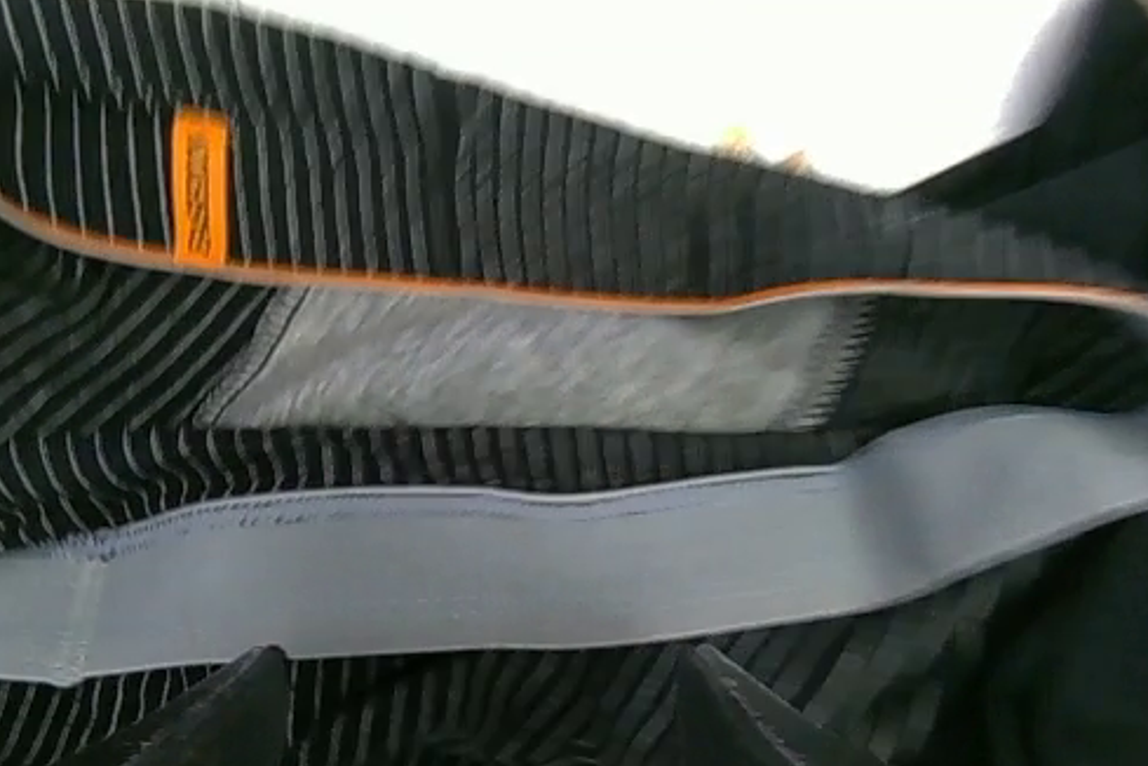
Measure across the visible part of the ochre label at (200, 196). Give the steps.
True size ≈ 2.3 cm
Edges: (200, 111), (200, 264)
Apparent size = 264 - 111 = 153 px
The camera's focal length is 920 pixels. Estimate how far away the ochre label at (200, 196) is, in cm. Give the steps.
Distance from the camera = focal length · true size / apparent size = 920 · 2.3 / 153 = 13.8 cm
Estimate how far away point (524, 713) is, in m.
0.18
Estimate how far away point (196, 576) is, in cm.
16.6
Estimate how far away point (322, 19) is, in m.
0.18
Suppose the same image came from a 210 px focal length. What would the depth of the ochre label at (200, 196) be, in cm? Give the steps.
Distance from the camera = focal length · true size / apparent size = 210 · 2.3 / 153 = 3.2 cm
